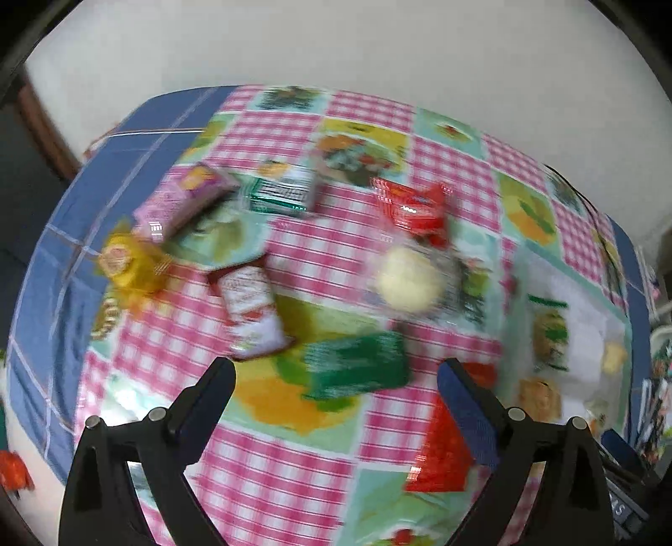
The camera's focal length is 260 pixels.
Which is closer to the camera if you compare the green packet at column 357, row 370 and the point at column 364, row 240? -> the green packet at column 357, row 370
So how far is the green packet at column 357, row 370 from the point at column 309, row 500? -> 11.9 centimeters
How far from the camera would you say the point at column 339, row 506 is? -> 15.3 centimeters
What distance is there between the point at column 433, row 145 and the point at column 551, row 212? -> 21.1 centimeters
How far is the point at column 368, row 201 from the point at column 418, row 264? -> 10.4 centimeters
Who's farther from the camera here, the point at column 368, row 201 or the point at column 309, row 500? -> the point at column 368, row 201
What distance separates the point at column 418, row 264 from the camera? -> 18.3 centimeters
